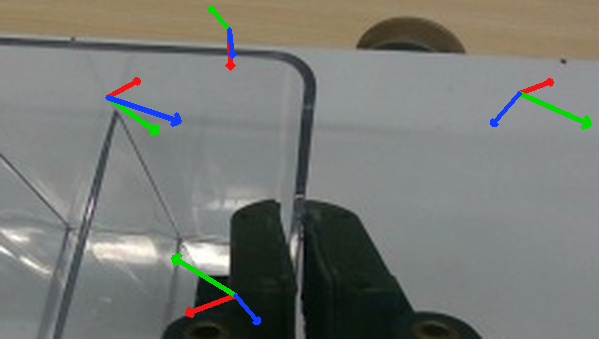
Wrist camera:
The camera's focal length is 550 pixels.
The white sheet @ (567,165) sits 20.7 cm from the camera.
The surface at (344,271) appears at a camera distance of 8.0 cm.
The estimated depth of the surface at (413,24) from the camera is 25.8 cm.
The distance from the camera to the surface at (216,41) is 25.3 cm.
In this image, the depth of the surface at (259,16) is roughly 25.9 cm.
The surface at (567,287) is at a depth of 18.6 cm.
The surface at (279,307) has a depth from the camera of 7.7 cm.
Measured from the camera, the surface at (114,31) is 25.7 cm away.
